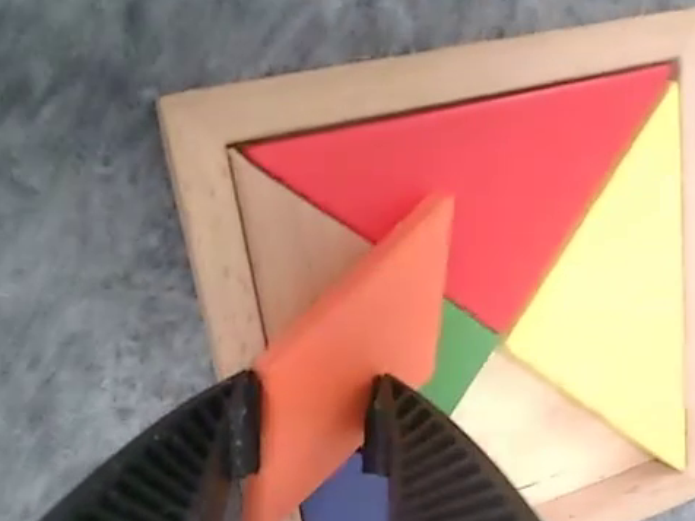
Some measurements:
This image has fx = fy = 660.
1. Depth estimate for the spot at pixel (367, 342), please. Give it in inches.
4.9 in
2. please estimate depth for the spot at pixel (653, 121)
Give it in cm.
15.0 cm
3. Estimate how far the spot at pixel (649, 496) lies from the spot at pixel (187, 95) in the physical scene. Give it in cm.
14.8 cm
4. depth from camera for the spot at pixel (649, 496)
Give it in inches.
6.8 in
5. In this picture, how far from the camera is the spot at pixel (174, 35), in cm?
11.3 cm
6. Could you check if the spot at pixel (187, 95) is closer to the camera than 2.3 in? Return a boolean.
False
